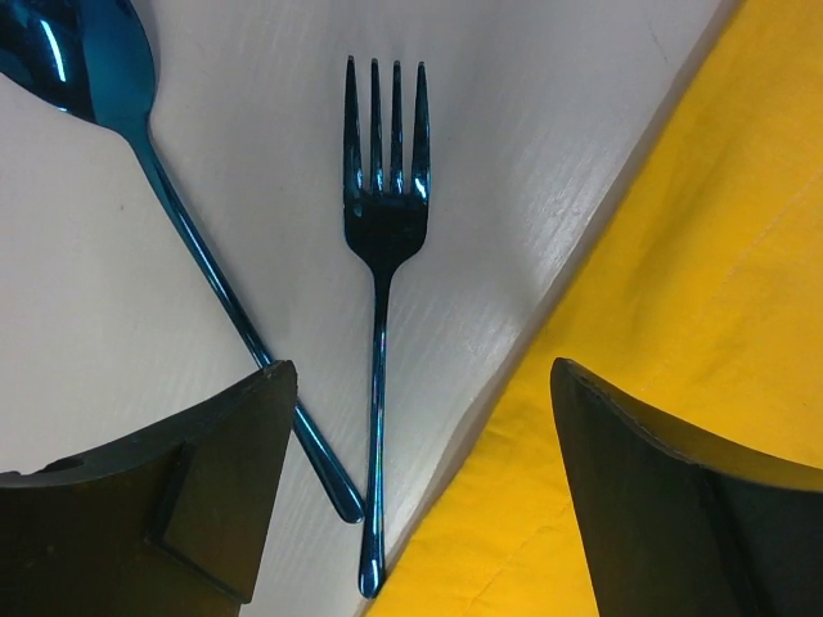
### A person stands across from the camera looking straight at it. To that person, is the blue fork at pixel (382, 246) on the left or right side of the blue spoon at pixel (90, 66)?
left

### Where would you grab the blue spoon at pixel (90, 66), its right or left side, to pull it out toward the nearest side edge of the image?
left

### Reading the photo row by row from the top, which of the blue spoon at pixel (90, 66) or the blue fork at pixel (382, 246) would you reach first?
the blue spoon

### In top-left-origin pixel coordinates, is the y of the blue spoon at pixel (90, 66) minus the y of the blue fork at pixel (382, 246) positive or negative?
negative

